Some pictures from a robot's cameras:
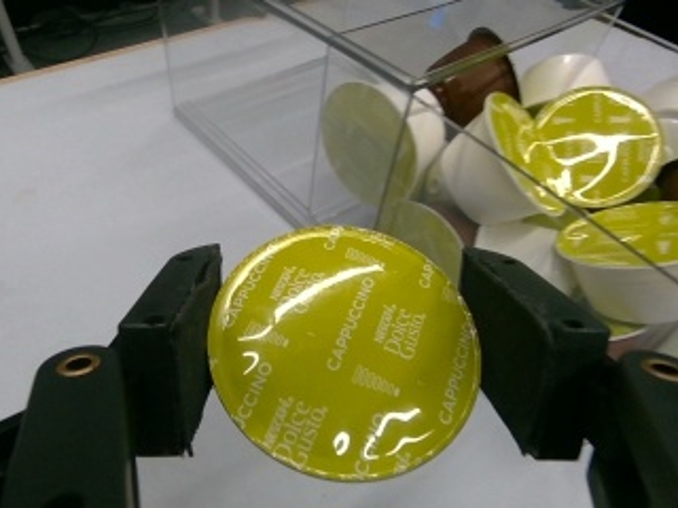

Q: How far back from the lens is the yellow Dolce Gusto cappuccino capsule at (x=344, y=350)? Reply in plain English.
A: The yellow Dolce Gusto cappuccino capsule at (x=344, y=350) sits about 90 mm away.
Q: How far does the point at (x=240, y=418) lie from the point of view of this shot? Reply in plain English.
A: Its depth is about 83 mm.
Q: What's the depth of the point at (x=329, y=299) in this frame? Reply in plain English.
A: I'd estimate 93 mm.
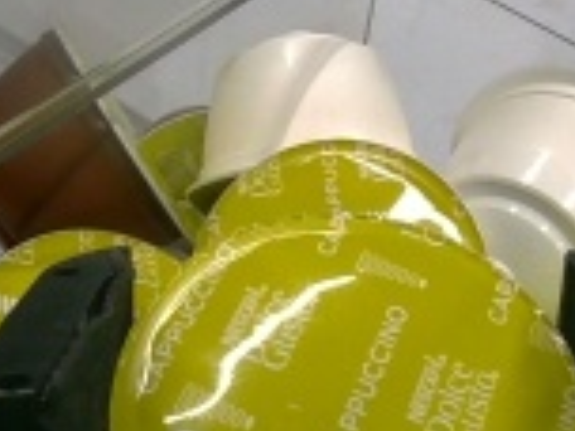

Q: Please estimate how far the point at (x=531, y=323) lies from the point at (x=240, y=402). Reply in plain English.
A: Best guess: 34 mm.
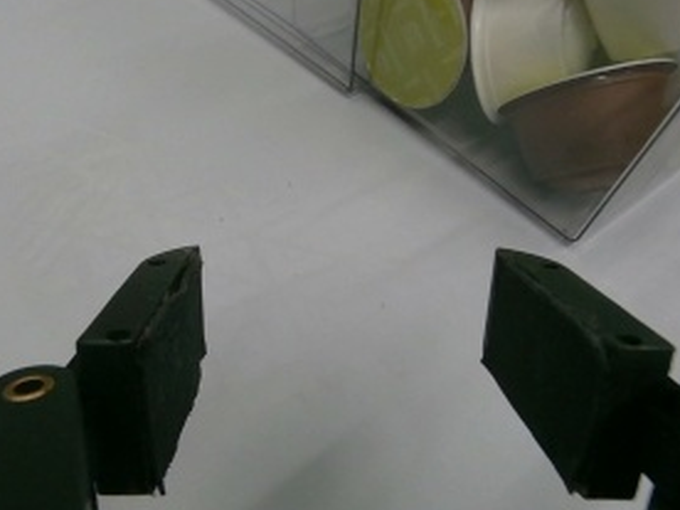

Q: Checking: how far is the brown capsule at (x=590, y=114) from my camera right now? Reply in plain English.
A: About 208 mm from the camera.
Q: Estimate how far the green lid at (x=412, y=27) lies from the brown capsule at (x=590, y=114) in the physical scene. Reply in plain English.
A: They're about 85 mm apart.
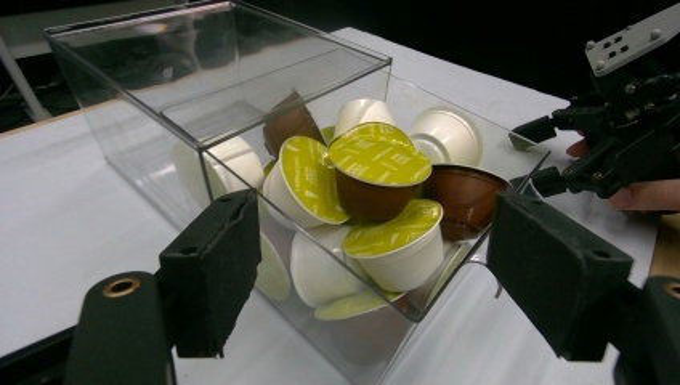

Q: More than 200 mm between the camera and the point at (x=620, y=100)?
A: yes
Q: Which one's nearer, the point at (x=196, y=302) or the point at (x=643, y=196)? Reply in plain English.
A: The point at (x=196, y=302) is nearer the lens.
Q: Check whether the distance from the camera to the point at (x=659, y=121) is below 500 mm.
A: yes
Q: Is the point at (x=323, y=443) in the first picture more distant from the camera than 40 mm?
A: yes
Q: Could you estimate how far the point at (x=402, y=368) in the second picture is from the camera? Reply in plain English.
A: About 90 mm.
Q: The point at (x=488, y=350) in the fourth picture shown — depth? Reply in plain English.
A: 252 mm, roughly.
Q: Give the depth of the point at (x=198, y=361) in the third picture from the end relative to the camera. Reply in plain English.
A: Approximately 90 mm.
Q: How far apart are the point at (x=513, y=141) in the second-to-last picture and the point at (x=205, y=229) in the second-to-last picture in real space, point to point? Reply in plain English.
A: 137 mm or so.
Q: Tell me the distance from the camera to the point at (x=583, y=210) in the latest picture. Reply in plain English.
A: About 371 mm.
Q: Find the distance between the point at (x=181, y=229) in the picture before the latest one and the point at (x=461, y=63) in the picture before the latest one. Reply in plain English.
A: Around 139 mm, point to point.
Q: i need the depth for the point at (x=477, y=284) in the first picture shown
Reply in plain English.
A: About 96 mm from the camera.
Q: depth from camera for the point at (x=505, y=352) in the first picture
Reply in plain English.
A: Looks like 86 mm.
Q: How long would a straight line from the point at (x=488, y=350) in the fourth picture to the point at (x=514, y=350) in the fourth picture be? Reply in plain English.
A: ~19 mm
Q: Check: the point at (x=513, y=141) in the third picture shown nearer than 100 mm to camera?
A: no
